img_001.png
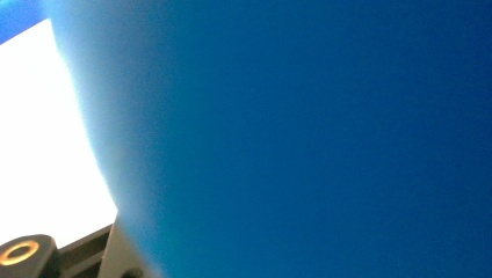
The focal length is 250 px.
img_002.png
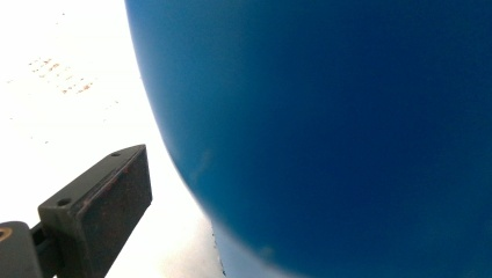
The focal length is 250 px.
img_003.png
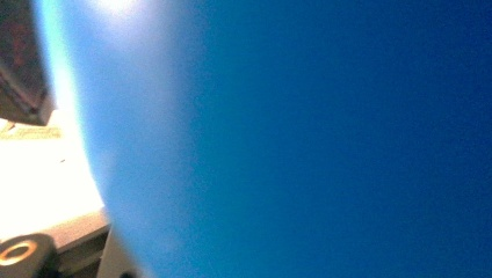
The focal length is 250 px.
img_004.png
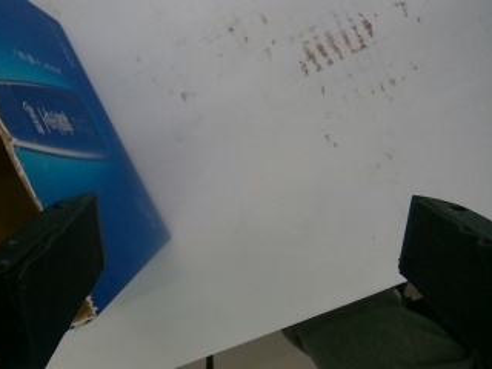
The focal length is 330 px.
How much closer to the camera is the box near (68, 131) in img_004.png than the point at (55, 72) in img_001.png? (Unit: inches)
2.9 inches.
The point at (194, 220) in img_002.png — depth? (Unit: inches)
6.3 inches.
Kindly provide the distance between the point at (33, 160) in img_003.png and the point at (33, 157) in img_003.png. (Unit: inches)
0.6 inches.
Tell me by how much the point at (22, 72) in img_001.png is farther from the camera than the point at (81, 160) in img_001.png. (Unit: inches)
2.8 inches.
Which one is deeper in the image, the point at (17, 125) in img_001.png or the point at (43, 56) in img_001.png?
The point at (43, 56) in img_001.png.
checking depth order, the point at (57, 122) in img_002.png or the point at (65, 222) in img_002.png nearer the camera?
The point at (65, 222) in img_002.png.
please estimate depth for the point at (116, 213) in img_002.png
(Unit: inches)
3.3 inches.
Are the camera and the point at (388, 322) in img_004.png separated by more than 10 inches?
Yes.
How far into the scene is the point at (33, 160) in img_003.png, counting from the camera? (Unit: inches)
45.4 inches.
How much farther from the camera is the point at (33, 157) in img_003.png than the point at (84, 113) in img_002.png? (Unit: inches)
37.7 inches.
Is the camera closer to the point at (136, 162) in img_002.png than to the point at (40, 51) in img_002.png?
Yes.
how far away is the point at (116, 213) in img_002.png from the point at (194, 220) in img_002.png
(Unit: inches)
3.2 inches.
